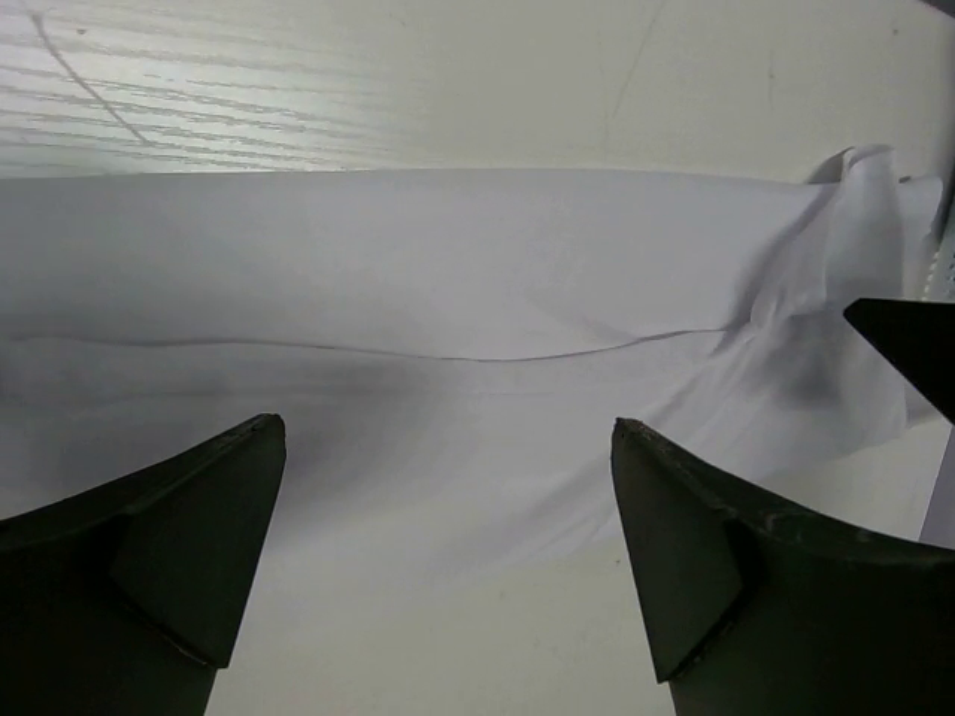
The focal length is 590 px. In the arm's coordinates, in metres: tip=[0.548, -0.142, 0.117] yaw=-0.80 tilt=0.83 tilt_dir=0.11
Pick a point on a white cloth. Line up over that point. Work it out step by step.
White cloth: at (496, 313)
Spot straight below the gripper: (318, 355)
Error right in the picture: about 0.082 m
Error up in the picture: about 0.008 m
Picture right, in the arm's axes = (cos(yaw), sin(yaw)) = (cos(-0.80), sin(-0.80)) = (0.697, -0.717)
Picture up, in the arm's axes = (-sin(yaw), cos(yaw)) = (0.717, 0.697)
Move = error right * picture right + error up * picture up = 0.082 * (0.697, -0.717) + 0.008 * (0.717, 0.697) = (0.063, -0.053) m
New position = tip + move = (0.548, -0.142) + (0.063, -0.053) = (0.611, -0.195) m
Length of the move = sqrt(0.063^2 + (-0.053)^2) = 0.082 m
Lined up to begin with (within 0.02 m)? 0.082 >= 0.02, so no
